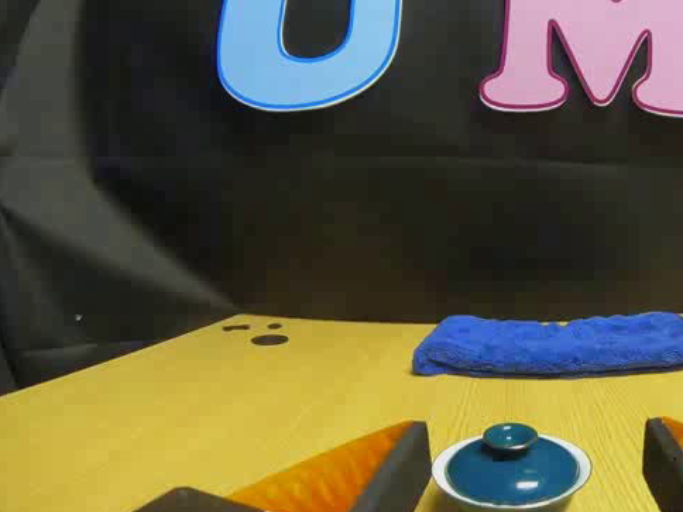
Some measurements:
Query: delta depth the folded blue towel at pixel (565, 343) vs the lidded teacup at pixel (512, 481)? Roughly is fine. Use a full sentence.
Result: From the camera, the folded blue towel at pixel (565, 343) is more distant than the lidded teacup at pixel (512, 481) by 28 centimeters.
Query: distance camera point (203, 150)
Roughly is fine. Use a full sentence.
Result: The picture puts point (203, 150) at a depth of 68 centimeters.
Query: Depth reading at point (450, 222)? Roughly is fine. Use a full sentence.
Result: The distance between the camera and point (450, 222) comes out to 61 centimeters.
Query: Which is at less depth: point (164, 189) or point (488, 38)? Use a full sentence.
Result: For point (164, 189) versus point (488, 38), closer to the camera is point (488, 38).
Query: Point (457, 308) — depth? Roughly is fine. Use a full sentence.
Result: The picture puts point (457, 308) at a depth of 66 centimeters.
